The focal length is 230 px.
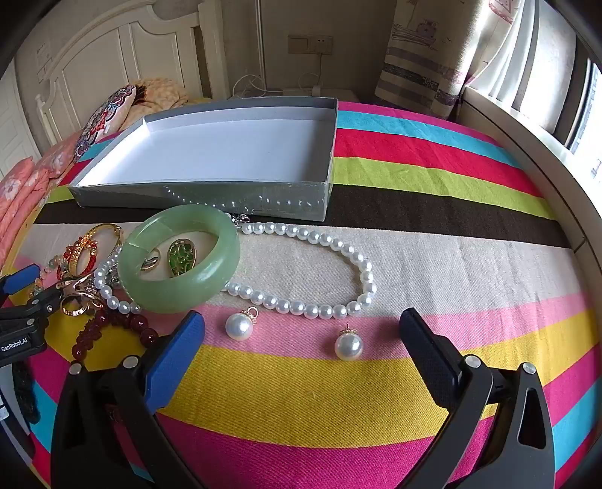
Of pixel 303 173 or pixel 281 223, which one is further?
pixel 303 173

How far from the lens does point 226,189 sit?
14.3 cm

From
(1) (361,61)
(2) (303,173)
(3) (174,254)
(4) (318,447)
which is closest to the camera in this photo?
(4) (318,447)

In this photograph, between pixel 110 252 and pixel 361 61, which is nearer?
pixel 110 252

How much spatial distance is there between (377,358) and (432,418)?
4.9cm

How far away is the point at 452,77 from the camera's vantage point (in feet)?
1.00

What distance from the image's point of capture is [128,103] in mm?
539

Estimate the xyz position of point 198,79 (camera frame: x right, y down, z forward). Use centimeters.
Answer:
(-45.7, -74.3, 74.3)

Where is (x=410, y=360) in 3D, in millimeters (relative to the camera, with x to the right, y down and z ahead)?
(56, 58, 101)

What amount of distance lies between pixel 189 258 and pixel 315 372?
0.10 m

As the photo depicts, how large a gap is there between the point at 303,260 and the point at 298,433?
0.10 meters

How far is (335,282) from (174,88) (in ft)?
3.53

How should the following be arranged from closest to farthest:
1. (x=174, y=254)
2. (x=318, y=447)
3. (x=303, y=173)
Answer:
(x=318, y=447) < (x=174, y=254) < (x=303, y=173)

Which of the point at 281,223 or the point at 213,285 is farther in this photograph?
the point at 281,223

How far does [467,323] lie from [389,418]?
7.4 centimetres

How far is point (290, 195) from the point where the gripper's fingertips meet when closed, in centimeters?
7.1

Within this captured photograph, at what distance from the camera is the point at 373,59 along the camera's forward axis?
67.7 centimetres

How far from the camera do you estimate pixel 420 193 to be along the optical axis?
0.583 feet

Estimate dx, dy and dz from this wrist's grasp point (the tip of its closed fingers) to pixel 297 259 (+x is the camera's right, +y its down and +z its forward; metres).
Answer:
(-0.004, -0.030, 0.010)

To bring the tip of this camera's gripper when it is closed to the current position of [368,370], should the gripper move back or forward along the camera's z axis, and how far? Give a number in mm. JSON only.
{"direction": "back", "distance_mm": 29}

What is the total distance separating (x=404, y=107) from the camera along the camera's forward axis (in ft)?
1.79

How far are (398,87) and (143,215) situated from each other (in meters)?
0.70

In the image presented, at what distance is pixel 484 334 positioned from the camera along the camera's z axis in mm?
104

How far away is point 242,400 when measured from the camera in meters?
0.09

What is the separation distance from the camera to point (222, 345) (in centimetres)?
10.8

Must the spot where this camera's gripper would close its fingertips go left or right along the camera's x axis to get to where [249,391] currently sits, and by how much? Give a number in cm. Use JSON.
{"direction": "left", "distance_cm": 2.7}

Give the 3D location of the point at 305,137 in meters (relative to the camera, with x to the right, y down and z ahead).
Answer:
(0.003, -0.117, 0.223)
